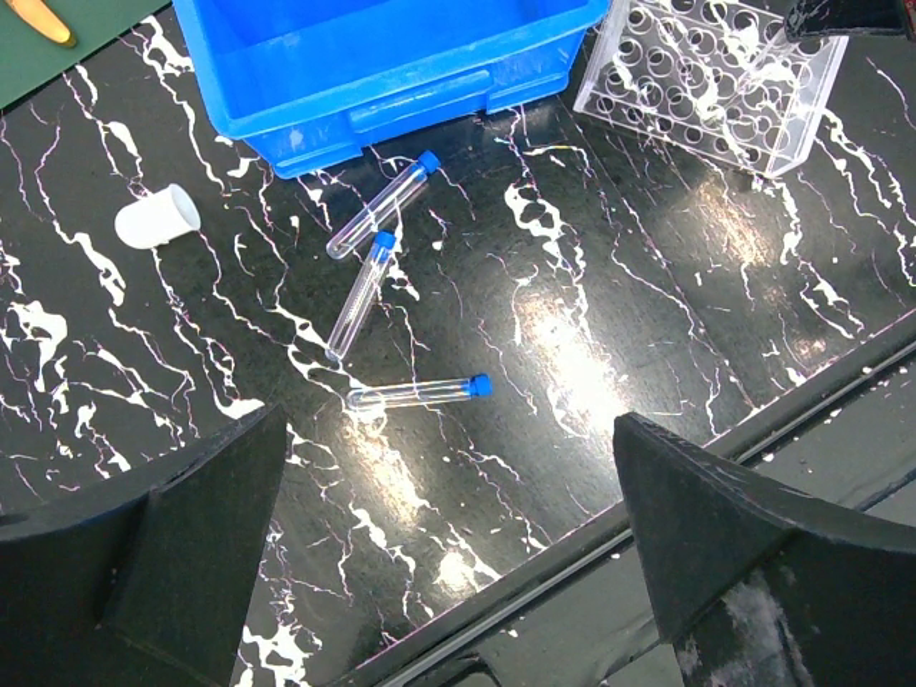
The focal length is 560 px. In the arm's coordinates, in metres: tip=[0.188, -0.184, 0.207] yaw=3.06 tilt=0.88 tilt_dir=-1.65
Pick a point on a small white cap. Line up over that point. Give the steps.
Small white cap: at (163, 215)
Going straight down, the gripper lands at: (455, 384)
Offset right in the image ≈ -0.171 m
Offset up in the image ≈ 0.097 m
Image right, in the arm's axes = (cos(yaw), sin(yaw)) = (cos(3.06), sin(3.06)) = (-0.997, 0.082)
Image up, in the arm's axes = (-sin(yaw), cos(yaw)) = (-0.082, -0.997)
Move = offset right · image right + offset up · image up = -0.171 · (-0.997, 0.082) + 0.097 · (-0.082, -0.997) = (0.163, -0.111) m
Goal = tip + move = (0.188, -0.184) + (0.163, -0.111) = (0.351, -0.295) m
Distance to move = √(0.163² + (-0.111)²) = 0.197 m
Lined up to begin with (within 0.02 m)? 0.197 ≥ 0.02, so no
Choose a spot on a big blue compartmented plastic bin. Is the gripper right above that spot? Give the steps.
Big blue compartmented plastic bin: at (309, 79)
Going straight down, the gripper lands at: (455, 384)
Offset right in the image ≈ -0.092 m
Offset up in the image ≈ 0.187 m
Image right, in the arm's axes = (cos(yaw), sin(yaw)) = (cos(3.06), sin(3.06)) = (-0.997, 0.082)
Image up, in the arm's axes = (-sin(yaw), cos(yaw)) = (-0.082, -0.997)
Move = offset right · image right + offset up · image up = -0.092 · (-0.997, 0.082) + 0.187 · (-0.082, -0.997) = (0.076, -0.194) m
Goal = tip + move = (0.188, -0.184) + (0.076, -0.194) = (0.264, -0.378) m
Distance to move = √(0.076² + (-0.194)²) = 0.208 m
Lined up (within 0.02 m)? 0.208 ≥ 0.02, so no
